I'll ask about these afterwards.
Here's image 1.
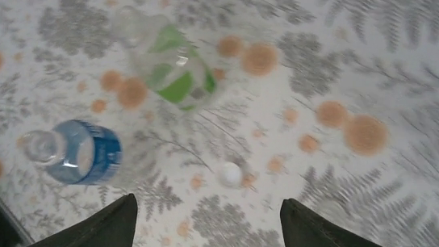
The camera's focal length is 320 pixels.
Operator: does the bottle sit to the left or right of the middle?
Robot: left
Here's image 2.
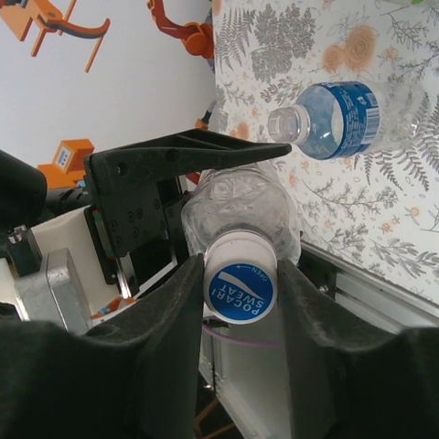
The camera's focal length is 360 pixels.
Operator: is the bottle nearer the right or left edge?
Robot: right
